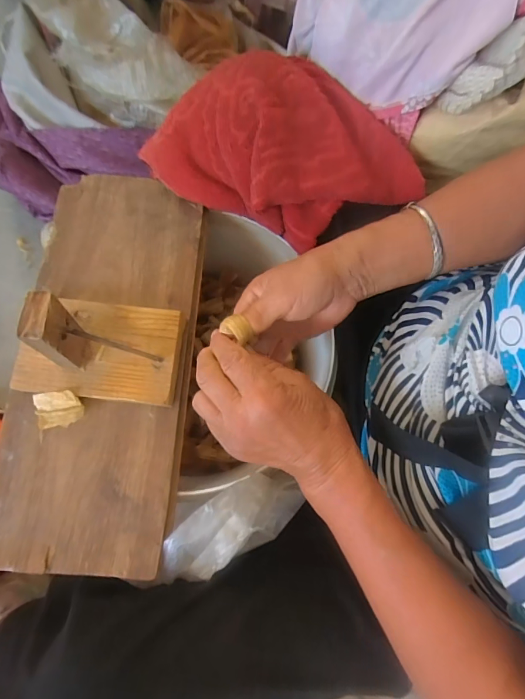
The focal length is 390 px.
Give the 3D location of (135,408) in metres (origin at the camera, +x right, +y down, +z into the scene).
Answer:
(-0.117, 0.053, 0.360)

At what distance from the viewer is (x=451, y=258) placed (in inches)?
12.84

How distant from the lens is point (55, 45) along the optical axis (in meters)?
0.631

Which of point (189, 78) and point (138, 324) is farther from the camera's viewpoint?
point (189, 78)

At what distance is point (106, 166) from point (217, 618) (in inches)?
26.01

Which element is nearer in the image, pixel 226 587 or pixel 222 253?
pixel 226 587

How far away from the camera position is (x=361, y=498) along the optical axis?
0.275 metres

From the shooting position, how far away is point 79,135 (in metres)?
0.631

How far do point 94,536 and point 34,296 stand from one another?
212mm

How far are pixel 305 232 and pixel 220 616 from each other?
0.342m

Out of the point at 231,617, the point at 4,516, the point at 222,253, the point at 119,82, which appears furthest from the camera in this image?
the point at 119,82

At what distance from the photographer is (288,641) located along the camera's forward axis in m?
0.303

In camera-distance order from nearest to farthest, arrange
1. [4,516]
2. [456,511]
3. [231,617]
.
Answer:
[456,511] < [231,617] < [4,516]

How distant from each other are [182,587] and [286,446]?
0.159 m

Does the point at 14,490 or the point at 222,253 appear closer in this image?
the point at 14,490

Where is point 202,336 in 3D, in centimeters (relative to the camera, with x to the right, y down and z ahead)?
(-7.7, -1.8, 49.8)

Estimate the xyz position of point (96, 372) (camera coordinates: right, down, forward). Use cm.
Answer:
(-14.8, 2.0, 34.9)

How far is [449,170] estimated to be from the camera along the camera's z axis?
0.411m

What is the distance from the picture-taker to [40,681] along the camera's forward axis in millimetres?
272

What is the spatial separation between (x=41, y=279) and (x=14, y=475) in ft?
0.606

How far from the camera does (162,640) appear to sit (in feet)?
0.925

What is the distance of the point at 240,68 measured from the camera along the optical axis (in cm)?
36.4

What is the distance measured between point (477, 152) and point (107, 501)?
18.96 inches
